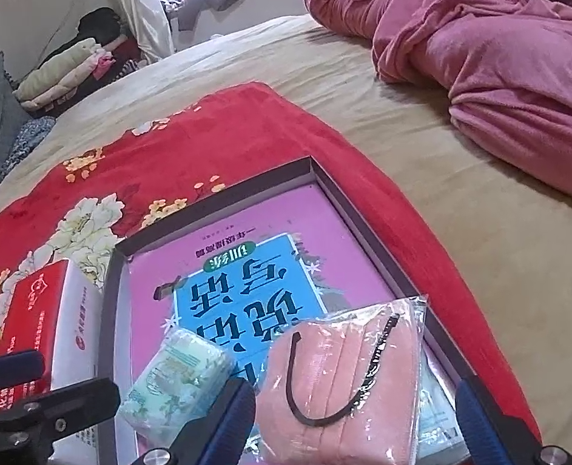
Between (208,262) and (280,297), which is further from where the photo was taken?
(208,262)

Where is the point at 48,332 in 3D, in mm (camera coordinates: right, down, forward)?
(-171, 61, 217)

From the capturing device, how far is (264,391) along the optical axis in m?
0.19

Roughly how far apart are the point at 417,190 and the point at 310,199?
0.336 feet

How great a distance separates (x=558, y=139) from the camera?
0.26 meters

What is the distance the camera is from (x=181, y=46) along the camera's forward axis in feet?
8.30

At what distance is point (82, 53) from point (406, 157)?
1.95 metres

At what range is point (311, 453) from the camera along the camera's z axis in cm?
14.8

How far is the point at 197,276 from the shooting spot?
32.7 centimetres

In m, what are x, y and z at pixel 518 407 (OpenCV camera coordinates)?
(0.128, 0.097, 0.162)

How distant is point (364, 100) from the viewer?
21.92 inches

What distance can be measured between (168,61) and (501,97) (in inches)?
60.46

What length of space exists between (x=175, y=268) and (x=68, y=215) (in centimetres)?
33.7

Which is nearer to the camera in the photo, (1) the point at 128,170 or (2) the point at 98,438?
(2) the point at 98,438

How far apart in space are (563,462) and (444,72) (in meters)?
0.44

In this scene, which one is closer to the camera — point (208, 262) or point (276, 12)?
point (208, 262)

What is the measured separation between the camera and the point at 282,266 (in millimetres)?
301

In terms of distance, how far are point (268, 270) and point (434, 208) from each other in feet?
0.50

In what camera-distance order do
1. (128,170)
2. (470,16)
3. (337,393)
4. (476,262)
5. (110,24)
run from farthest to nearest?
(110,24)
(128,170)
(470,16)
(476,262)
(337,393)

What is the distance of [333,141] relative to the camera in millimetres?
436

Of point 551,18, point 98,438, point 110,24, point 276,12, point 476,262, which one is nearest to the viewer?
point 98,438

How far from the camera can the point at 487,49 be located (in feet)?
1.04

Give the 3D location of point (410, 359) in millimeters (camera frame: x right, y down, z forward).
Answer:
(56, 58, 156)
